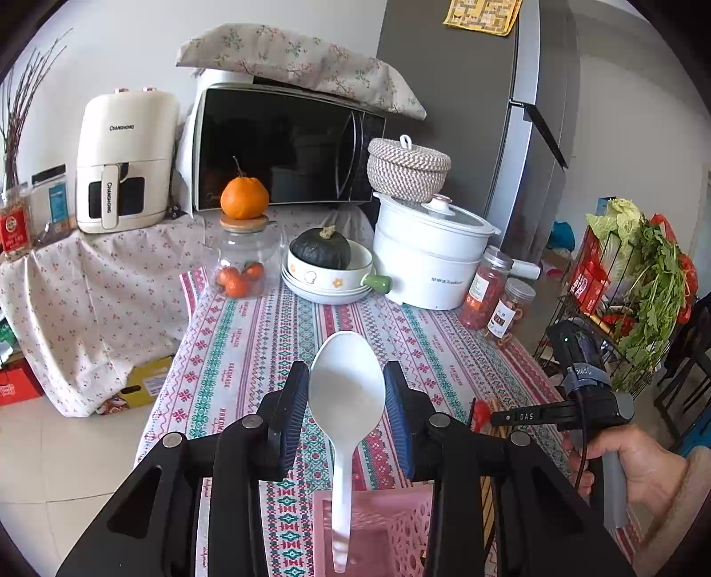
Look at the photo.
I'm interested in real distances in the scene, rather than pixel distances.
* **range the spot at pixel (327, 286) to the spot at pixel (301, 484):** 30.1 cm
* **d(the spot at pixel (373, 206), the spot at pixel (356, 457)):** 70.1 cm
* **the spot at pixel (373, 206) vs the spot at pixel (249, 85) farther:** the spot at pixel (373, 206)
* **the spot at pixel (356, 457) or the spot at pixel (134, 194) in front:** the spot at pixel (356, 457)
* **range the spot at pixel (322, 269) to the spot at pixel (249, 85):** 38.5 cm
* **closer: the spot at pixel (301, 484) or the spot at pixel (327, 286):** the spot at pixel (301, 484)
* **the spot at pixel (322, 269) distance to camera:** 42.6 cm
